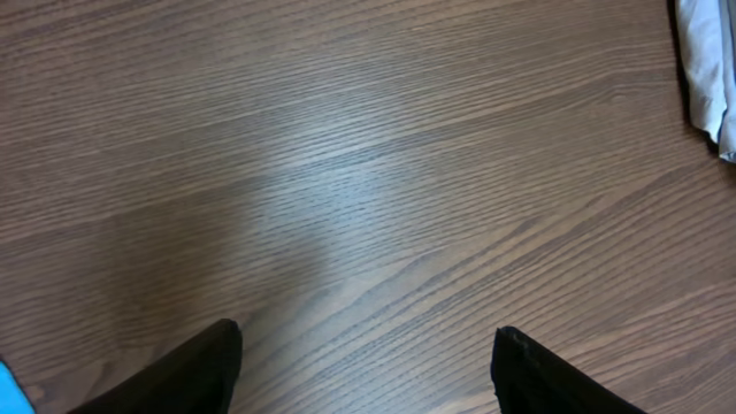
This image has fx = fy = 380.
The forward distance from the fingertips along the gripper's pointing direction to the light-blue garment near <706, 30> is 31 centimetres.
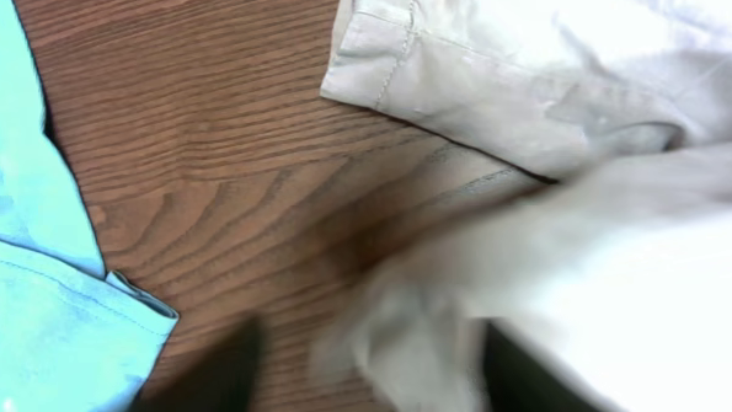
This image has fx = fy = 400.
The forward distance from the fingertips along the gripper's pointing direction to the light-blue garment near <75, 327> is 7 centimetres.
